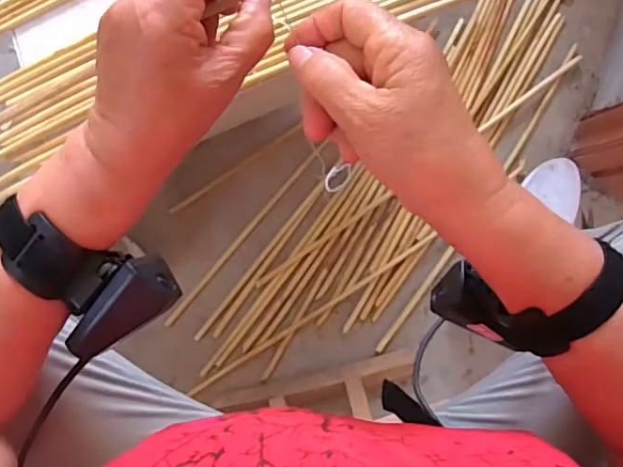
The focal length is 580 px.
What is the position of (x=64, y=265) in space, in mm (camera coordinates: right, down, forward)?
(-125, 18, 275)

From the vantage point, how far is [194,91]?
0.249 m

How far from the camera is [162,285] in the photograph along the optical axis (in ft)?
0.961

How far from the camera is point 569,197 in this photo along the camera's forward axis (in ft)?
2.434

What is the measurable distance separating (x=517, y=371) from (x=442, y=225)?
0.233 m

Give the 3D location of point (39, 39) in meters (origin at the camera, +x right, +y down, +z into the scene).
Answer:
(-0.287, -0.202, 0.538)

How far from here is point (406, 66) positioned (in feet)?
0.797

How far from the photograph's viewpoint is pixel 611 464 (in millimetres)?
312

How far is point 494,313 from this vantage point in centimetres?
30.1

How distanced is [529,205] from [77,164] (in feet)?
0.708

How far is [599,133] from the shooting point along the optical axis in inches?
28.63

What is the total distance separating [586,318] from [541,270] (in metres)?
0.038

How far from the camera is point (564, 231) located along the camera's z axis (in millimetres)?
258

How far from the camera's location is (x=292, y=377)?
77.7cm

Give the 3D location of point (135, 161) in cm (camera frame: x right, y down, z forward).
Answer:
(-8.1, -3.2, 25.6)
